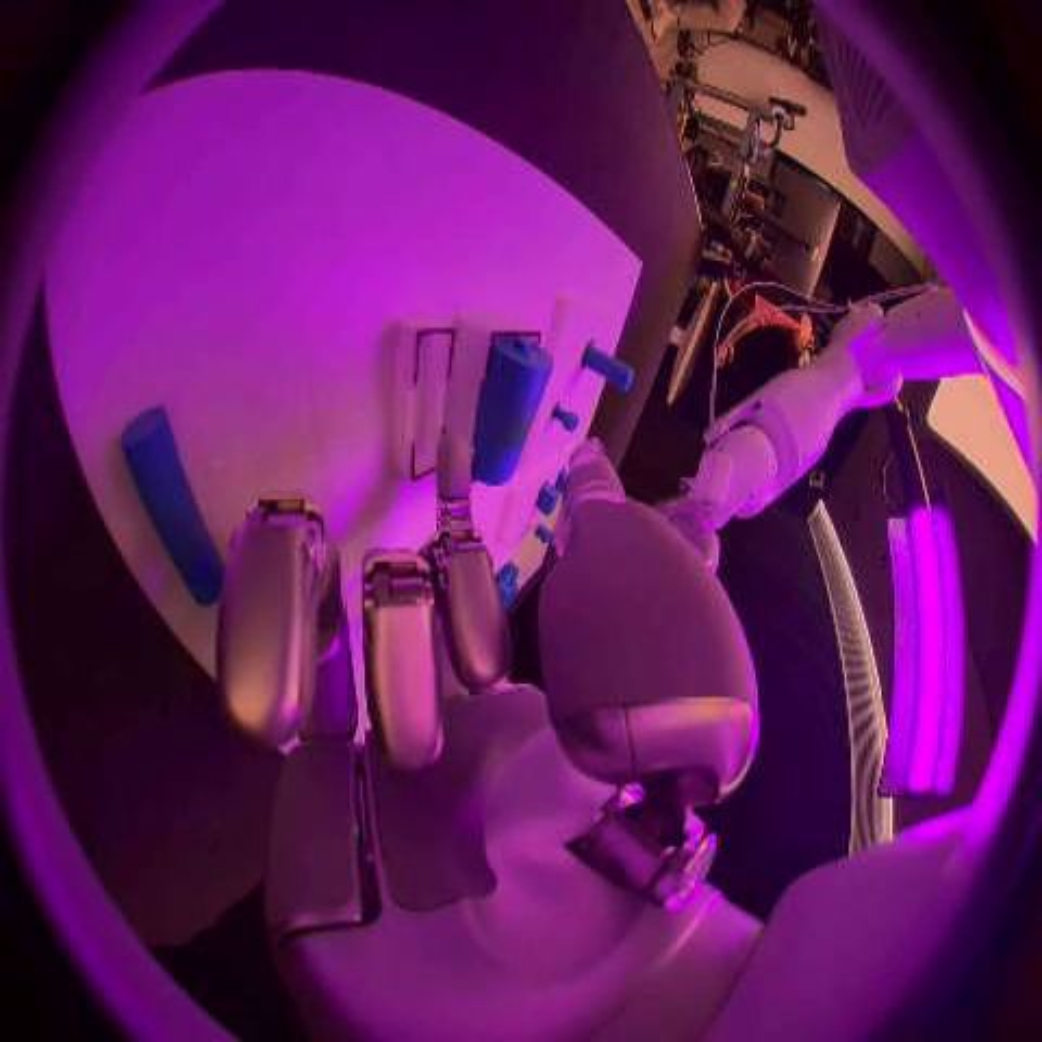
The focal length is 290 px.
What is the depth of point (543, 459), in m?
0.266
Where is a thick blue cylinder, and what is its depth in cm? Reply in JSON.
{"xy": [519, 370], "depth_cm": 12.3}
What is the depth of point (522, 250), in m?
0.123
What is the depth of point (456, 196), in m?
0.084
